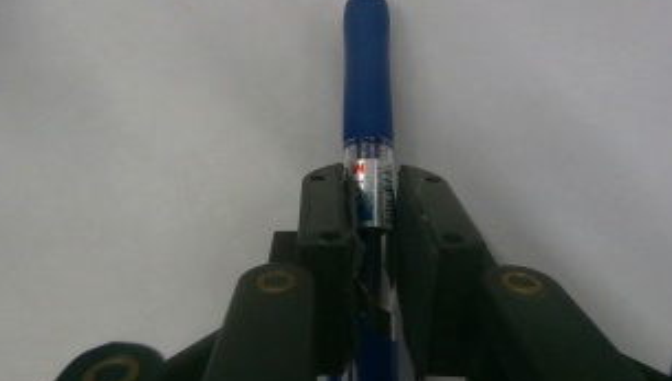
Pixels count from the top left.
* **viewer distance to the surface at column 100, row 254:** 4.7 inches
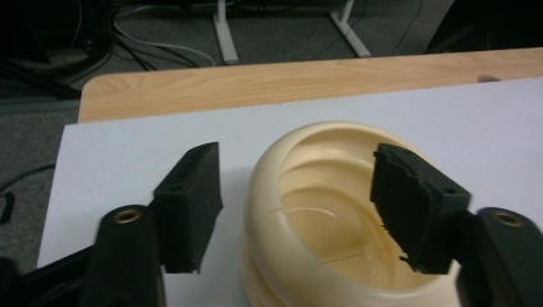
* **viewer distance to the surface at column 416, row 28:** 72.6 inches
